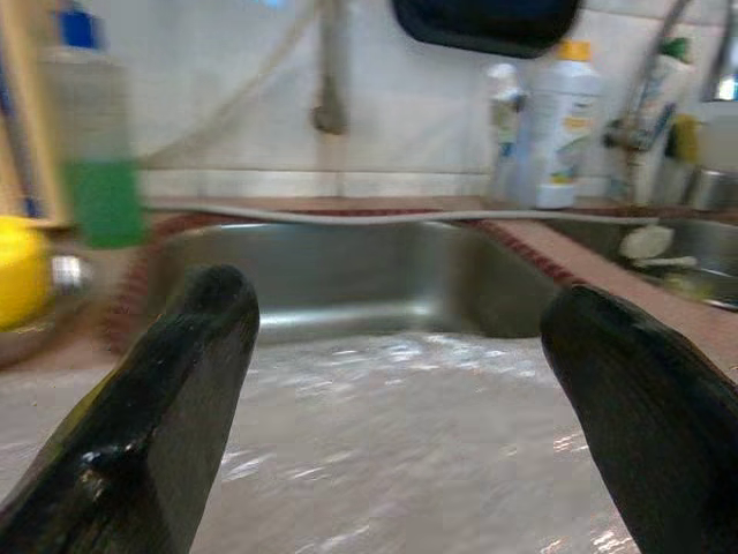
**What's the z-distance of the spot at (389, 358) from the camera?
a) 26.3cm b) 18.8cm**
a

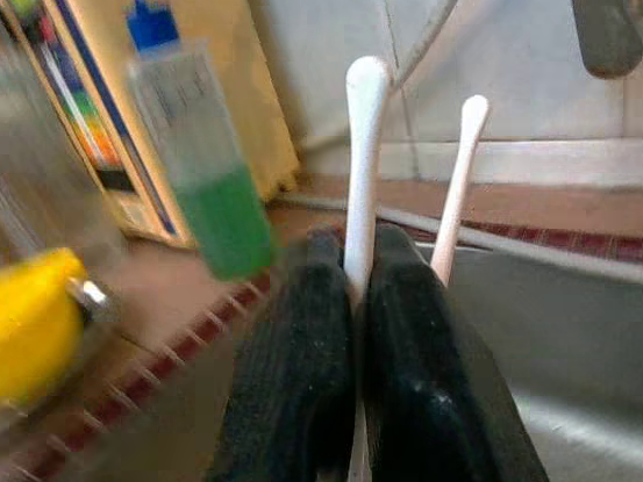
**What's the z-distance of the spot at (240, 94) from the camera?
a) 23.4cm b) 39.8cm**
b

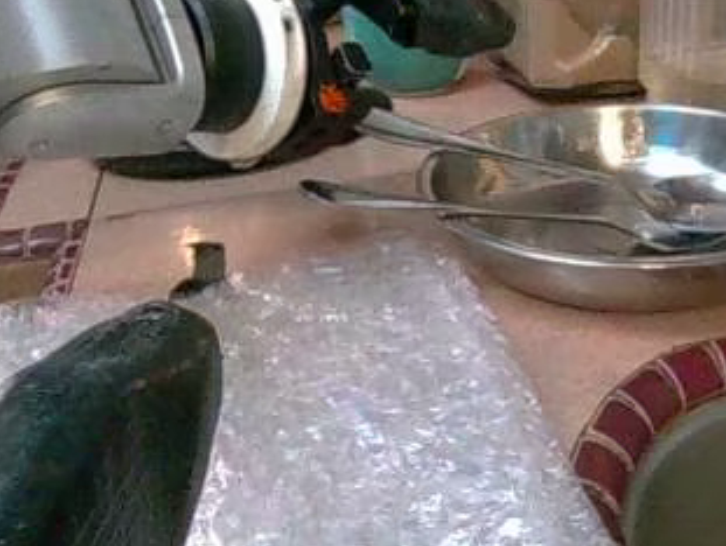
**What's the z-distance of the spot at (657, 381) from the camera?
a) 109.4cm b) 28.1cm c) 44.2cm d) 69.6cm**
b

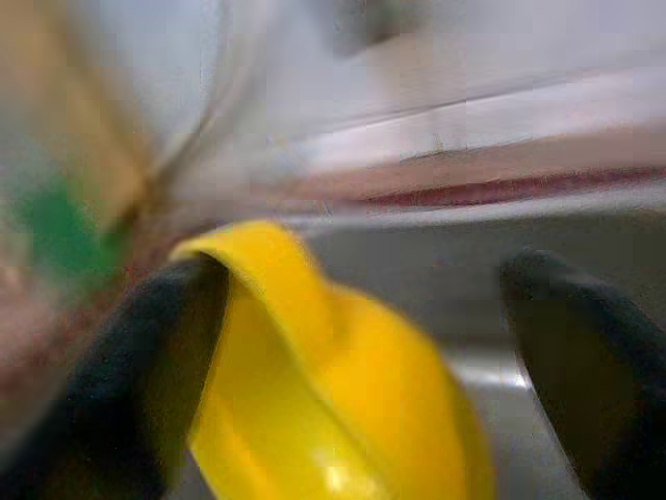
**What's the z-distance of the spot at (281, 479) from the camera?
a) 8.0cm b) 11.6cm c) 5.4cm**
b

